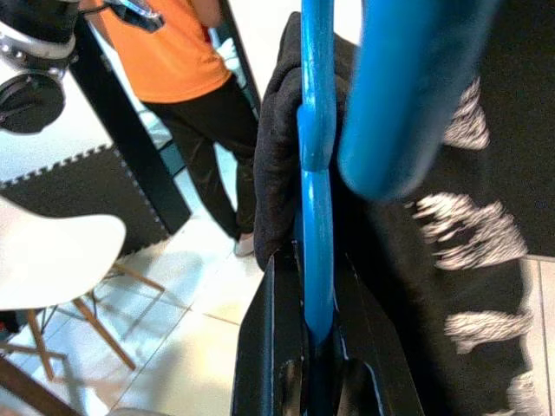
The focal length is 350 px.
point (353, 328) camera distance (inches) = 2.7
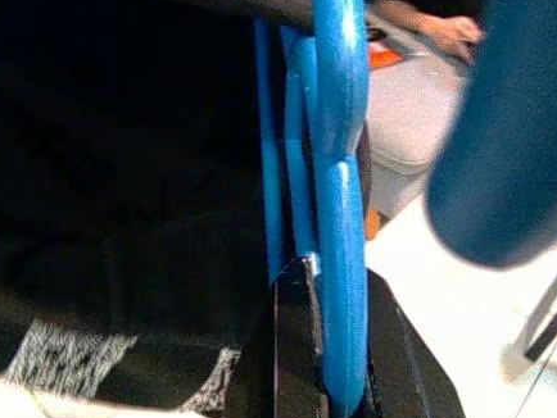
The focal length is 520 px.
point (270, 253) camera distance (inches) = 4.9
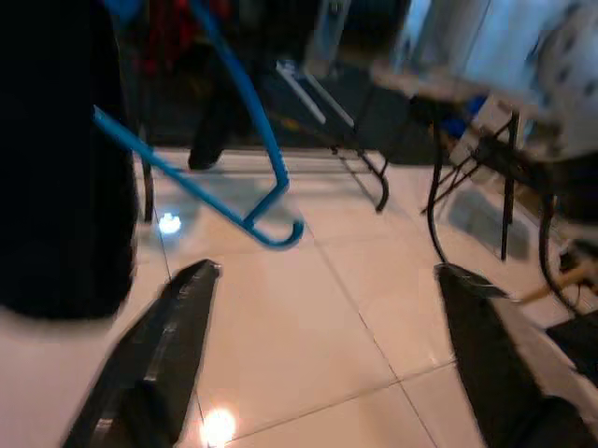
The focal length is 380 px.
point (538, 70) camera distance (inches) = 6.1
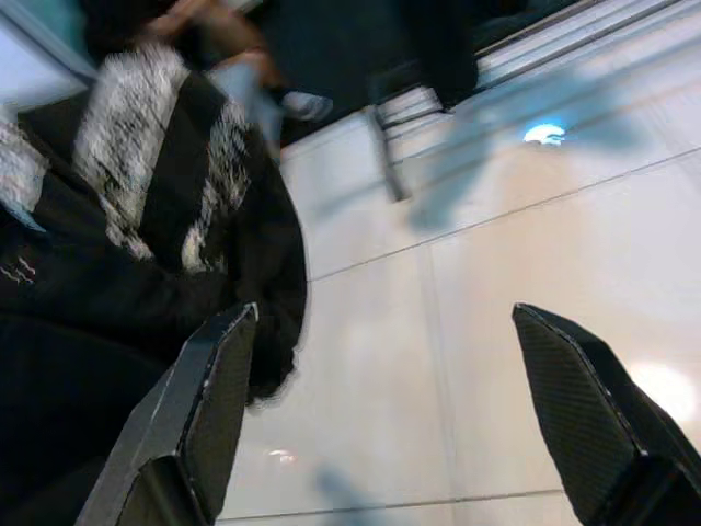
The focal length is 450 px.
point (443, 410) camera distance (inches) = 31.5
